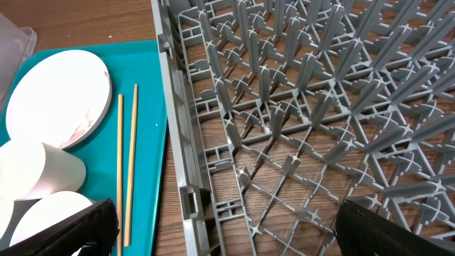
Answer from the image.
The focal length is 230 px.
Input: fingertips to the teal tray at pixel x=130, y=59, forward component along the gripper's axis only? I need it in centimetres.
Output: 34.6cm
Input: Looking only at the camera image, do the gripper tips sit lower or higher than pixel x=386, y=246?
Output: higher
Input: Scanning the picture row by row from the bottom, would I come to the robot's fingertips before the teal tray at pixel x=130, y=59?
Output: yes
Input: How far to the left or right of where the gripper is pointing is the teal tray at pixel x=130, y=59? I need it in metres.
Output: 0.170m to the left
